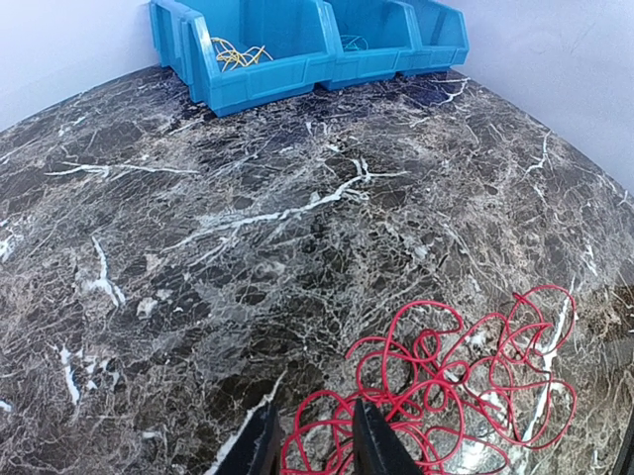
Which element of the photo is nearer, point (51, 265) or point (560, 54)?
point (51, 265)

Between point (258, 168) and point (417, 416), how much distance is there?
9.11 inches

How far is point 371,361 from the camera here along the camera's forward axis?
195 millimetres

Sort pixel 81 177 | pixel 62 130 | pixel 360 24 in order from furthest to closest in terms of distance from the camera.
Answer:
pixel 360 24, pixel 62 130, pixel 81 177

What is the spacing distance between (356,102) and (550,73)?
40.1 centimetres

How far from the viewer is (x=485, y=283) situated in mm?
239

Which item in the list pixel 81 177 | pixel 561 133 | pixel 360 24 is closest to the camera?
pixel 81 177

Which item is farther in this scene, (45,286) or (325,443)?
(45,286)

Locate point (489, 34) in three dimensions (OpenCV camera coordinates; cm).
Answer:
(34.3, -38.8, 50.0)

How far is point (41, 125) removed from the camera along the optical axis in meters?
0.320

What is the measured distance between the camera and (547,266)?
25.7 cm

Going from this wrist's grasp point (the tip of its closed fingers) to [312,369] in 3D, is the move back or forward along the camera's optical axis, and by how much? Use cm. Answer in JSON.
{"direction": "forward", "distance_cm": 9.6}

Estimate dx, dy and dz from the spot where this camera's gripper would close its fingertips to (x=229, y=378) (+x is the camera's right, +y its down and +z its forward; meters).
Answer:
(-0.048, 0.026, 0.087)

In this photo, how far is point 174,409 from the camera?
16.4 cm

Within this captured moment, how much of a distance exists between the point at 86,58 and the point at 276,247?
419 mm

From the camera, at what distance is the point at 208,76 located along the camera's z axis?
0.919ft

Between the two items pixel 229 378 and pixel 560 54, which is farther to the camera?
pixel 560 54

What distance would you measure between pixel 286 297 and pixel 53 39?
46.2cm

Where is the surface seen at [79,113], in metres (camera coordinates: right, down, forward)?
(-0.286, -0.157, 0.338)

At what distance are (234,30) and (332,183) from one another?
1.155 ft

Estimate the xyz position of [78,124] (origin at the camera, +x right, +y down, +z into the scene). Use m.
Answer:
(-0.272, -0.136, 0.322)

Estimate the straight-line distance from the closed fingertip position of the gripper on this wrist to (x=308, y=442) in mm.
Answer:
89

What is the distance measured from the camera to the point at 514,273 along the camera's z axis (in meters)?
0.248

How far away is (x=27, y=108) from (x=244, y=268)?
1.414 ft

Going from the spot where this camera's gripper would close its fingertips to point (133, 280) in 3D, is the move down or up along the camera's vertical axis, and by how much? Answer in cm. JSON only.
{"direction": "up", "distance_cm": 2.6}

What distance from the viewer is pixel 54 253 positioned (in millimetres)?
214

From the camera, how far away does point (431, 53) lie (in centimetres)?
43.6
